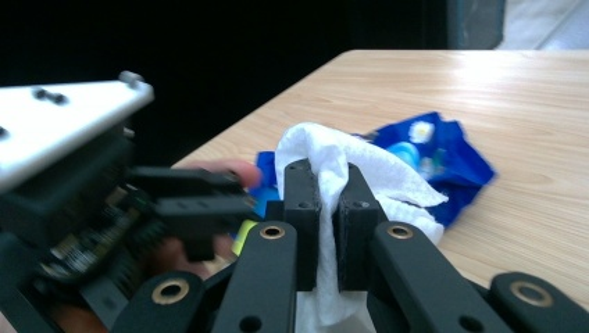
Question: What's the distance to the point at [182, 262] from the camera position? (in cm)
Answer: About 17.1 cm

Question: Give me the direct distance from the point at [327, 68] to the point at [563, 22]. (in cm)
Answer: About 199.3 cm

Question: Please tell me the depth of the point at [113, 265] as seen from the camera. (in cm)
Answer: About 12.0 cm

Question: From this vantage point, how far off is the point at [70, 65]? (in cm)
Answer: About 79.0 cm

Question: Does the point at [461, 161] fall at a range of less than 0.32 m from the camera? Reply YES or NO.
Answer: YES

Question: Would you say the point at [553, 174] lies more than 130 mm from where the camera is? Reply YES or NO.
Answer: YES

